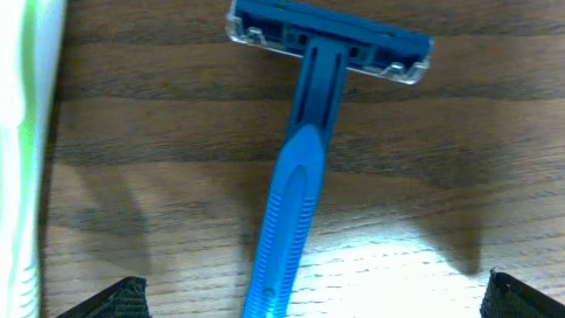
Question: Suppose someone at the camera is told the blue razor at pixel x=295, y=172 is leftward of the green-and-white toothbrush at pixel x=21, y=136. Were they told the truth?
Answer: no

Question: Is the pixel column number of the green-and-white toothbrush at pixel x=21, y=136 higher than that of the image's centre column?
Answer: no

